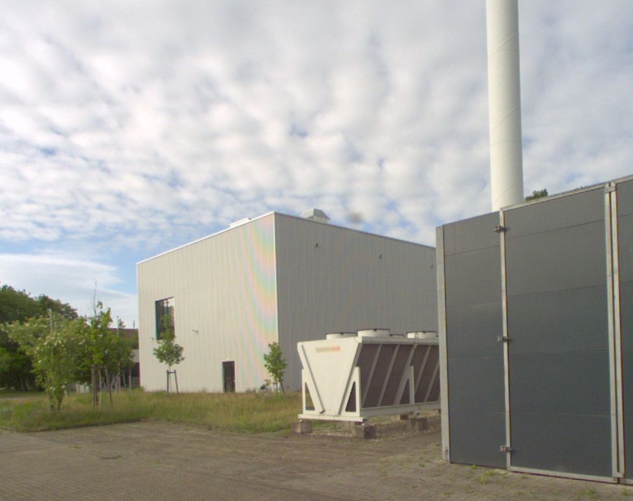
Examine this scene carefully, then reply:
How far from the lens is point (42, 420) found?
19.7 metres

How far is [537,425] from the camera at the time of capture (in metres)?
7.16

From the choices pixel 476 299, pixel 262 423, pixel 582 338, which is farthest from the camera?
pixel 262 423

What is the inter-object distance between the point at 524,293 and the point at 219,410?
16710 mm

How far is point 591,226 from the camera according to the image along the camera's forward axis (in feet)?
23.4

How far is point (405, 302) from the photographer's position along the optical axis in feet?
181

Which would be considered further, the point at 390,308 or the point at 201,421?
the point at 390,308

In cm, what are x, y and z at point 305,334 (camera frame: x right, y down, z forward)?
(-80, 687, 4583)

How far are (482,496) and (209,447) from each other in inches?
336

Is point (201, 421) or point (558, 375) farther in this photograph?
point (201, 421)

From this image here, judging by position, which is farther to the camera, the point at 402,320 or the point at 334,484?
the point at 402,320

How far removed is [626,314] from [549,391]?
136 centimetres

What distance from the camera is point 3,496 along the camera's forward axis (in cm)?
817

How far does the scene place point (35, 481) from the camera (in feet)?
31.1

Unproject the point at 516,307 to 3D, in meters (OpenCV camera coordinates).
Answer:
(2.82, 0.78, 7.70)

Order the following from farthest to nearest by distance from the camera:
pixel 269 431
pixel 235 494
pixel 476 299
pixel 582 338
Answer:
1. pixel 269 431
2. pixel 476 299
3. pixel 235 494
4. pixel 582 338

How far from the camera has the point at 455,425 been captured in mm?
8278

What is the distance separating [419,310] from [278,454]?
153 feet

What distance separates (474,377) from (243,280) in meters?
41.1

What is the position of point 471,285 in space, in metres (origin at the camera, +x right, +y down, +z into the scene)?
(2.38, 0.52, 8.46)

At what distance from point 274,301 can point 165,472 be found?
34945 mm

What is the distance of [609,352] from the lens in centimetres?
662

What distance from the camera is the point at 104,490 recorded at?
8.29m
